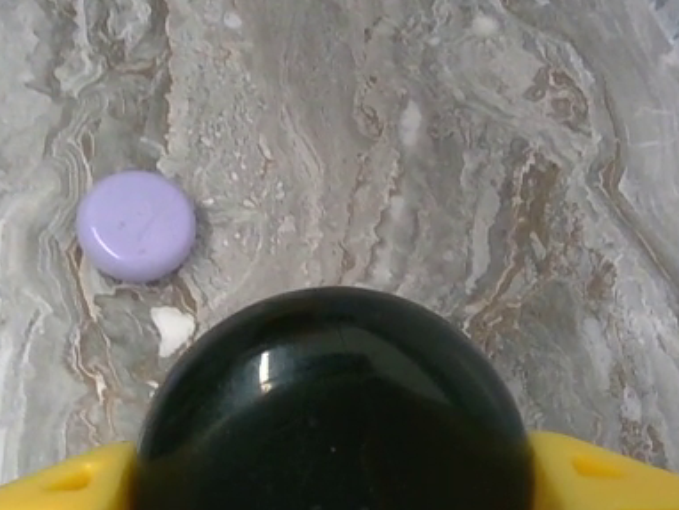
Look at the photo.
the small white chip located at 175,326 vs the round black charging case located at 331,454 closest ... the round black charging case
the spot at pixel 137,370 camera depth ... 282 mm
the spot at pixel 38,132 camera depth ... 308 mm
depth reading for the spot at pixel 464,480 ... 80 mm
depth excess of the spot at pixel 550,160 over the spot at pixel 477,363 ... 331 mm
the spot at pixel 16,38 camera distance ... 324 mm
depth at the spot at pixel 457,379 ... 81 mm
